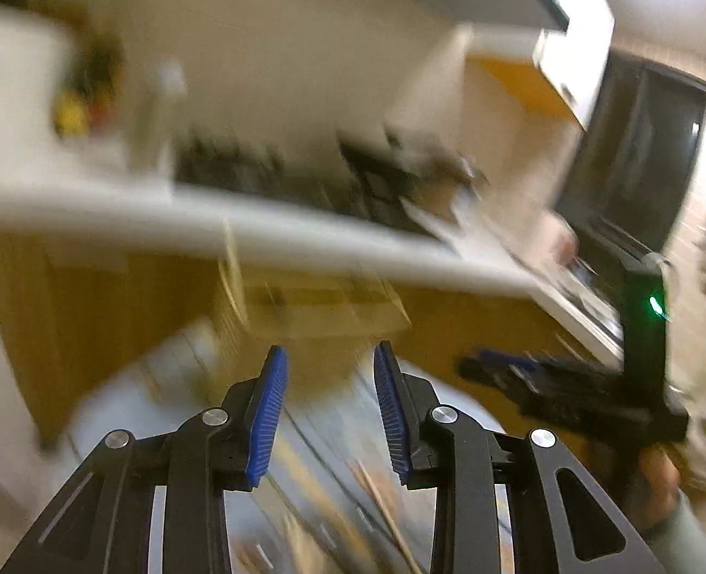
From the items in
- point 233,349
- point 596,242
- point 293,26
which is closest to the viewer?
point 233,349

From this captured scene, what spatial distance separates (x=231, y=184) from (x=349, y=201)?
337 millimetres

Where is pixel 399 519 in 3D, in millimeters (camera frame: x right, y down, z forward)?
(53, 249, 290)

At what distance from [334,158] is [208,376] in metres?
0.971

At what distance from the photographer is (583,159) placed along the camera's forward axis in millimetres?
1418

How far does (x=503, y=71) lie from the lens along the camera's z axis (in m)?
1.051

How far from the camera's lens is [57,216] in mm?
326

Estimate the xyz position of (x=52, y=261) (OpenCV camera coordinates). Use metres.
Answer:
(-0.471, -0.035, 0.359)

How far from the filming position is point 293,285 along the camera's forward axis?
0.347 metres

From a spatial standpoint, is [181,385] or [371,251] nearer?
[181,385]

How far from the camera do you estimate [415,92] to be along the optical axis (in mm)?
1082

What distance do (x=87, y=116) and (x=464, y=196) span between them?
1.184 m

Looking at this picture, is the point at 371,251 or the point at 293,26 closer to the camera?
the point at 371,251

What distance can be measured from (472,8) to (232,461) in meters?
1.272

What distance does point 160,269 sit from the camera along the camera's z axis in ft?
1.520

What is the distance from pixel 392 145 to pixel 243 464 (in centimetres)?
94.3

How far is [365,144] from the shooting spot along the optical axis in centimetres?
80.3

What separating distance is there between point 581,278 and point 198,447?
68.25 inches

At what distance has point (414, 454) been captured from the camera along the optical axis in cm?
7.2

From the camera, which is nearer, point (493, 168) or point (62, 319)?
point (62, 319)

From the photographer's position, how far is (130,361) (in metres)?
0.533

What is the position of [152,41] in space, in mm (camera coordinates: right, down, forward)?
(-557, -693, 612)

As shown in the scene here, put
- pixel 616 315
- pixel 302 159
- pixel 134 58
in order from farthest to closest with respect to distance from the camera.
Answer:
1. pixel 616 315
2. pixel 302 159
3. pixel 134 58
